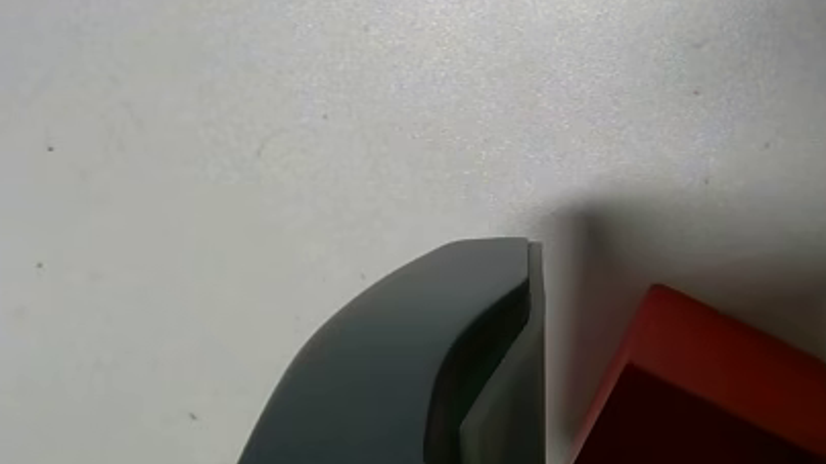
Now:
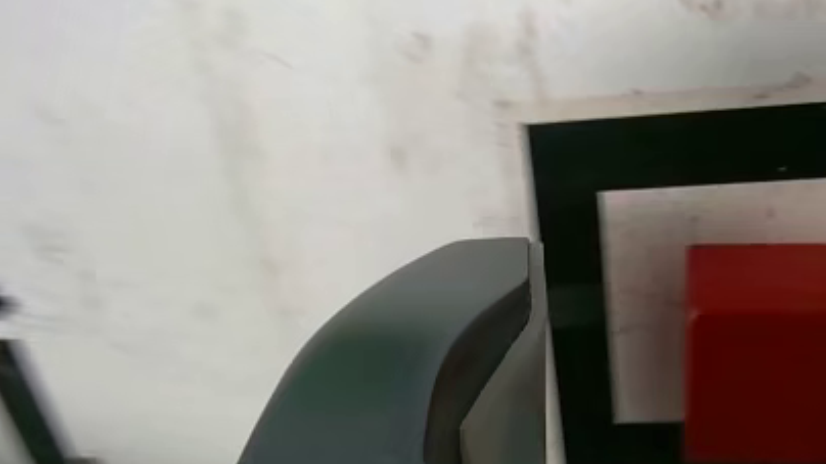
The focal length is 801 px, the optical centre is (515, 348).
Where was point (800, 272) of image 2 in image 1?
moved
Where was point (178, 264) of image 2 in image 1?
out of view
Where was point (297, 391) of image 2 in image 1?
on the gripper
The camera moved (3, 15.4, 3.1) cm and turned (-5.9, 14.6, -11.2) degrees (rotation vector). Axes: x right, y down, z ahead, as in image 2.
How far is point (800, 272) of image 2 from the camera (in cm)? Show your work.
In image 1: it moved, so can't triangulate
Depth by eye ≈ 18.6 cm
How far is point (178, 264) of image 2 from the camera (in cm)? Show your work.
In image 1: out of view, so can't triangulate
Depth by eye ≈ 22.8 cm
